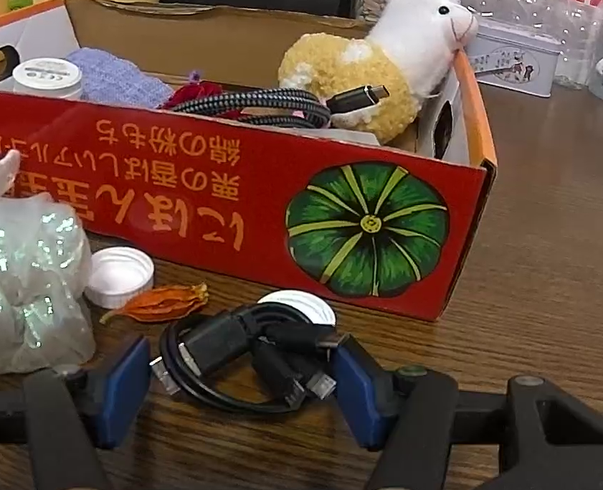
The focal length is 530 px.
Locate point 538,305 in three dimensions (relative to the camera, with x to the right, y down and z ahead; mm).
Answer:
(111, 29, 231)

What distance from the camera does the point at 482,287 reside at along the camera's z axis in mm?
238

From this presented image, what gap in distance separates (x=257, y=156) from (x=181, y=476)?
0.110m

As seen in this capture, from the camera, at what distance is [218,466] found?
0.151 metres

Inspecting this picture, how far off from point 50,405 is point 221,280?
0.472 feet

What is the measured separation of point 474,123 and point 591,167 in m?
0.233

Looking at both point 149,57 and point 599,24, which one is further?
point 599,24

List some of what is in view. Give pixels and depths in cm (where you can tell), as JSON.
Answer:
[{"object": "coiled black cable", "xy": [240, 349]}, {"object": "white jar", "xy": [48, 77], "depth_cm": 26.2}, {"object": "white cap", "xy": [120, 275], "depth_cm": 20.2}, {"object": "purple knit cloth", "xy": [115, 83], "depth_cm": 31.8}, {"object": "braided cable", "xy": [262, 108]}, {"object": "clear plastic wad", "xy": [18, 284]}]

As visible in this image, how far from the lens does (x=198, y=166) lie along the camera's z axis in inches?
7.60

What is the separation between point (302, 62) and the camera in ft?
1.099

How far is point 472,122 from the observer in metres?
0.218

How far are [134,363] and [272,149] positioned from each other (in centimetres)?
9.5

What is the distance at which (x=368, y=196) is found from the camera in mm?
185

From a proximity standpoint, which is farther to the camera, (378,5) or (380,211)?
(378,5)

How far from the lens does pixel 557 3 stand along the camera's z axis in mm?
532

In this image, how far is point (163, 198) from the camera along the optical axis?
20.6 centimetres

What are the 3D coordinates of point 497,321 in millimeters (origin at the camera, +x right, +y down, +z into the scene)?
(85, 33, 219)

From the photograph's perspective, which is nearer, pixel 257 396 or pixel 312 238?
pixel 257 396
